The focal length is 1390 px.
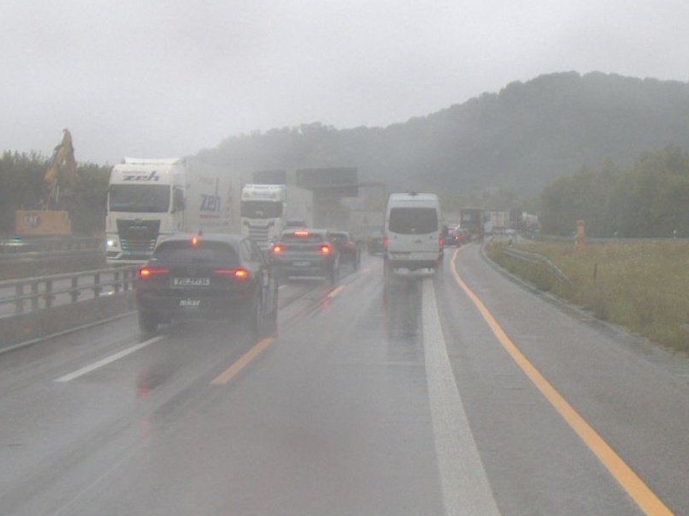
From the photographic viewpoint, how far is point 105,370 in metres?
15.6

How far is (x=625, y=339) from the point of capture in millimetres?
20445

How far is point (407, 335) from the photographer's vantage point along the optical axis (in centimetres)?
4416

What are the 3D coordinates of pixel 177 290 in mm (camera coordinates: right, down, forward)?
(-2305, 422, 19312)

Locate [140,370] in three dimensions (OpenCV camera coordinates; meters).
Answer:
(-2.80, 1.48, 19.27)

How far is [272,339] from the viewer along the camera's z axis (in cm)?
1960

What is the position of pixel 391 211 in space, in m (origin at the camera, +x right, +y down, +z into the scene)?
(1.53, -1.43, 44.44)

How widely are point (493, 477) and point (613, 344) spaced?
11899mm

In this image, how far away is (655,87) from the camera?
2029cm

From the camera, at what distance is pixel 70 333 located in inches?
737

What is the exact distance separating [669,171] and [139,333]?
8010mm

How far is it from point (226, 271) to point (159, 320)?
1.12 metres

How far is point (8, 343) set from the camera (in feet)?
56.3

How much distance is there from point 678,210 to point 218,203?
22.2ft

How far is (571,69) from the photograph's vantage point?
2047 cm

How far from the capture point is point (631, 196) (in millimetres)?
20448

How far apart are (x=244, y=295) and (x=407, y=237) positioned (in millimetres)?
24979
